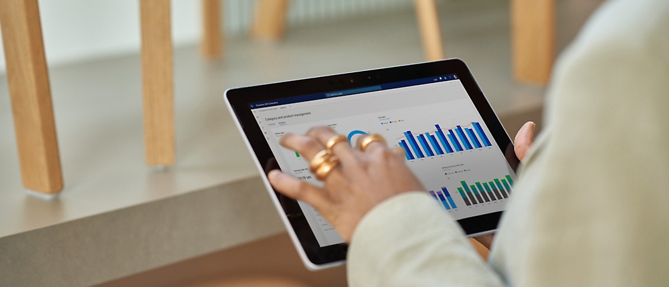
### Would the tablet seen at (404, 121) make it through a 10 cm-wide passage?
no

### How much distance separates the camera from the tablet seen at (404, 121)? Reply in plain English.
The depth is 87.2 cm.

